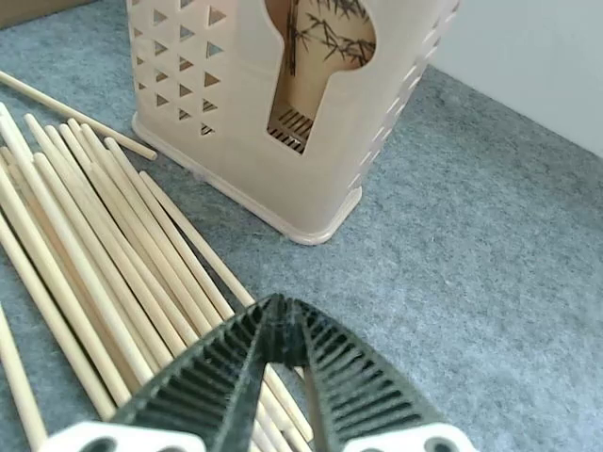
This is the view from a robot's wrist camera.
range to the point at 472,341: 0.232 m
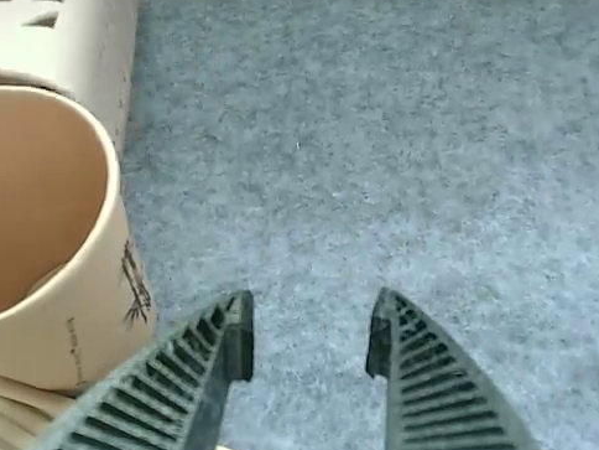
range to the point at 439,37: 0.287 m
